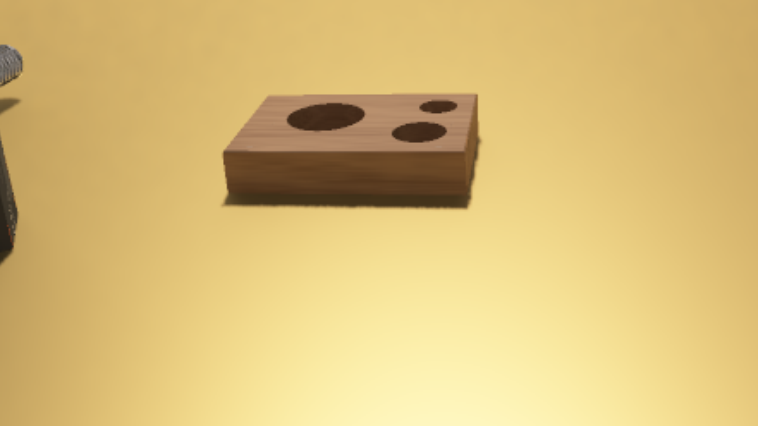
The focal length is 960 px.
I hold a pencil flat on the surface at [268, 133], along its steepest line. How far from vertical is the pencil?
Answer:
90°.
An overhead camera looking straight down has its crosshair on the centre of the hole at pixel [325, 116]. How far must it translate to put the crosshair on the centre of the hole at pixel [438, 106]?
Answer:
0.039 meters.
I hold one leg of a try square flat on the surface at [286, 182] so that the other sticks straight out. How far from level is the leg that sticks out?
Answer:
0°.
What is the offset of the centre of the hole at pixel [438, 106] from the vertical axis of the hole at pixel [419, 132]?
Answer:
0.024 meters.
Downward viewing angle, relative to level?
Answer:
26°.
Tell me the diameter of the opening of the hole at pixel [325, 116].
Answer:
0.027 meters.
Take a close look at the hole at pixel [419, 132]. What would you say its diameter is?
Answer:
0.018 meters.
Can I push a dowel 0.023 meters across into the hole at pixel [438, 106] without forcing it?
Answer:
No.
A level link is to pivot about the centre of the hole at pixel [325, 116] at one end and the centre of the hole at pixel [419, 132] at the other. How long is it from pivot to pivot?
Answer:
0.037 meters.
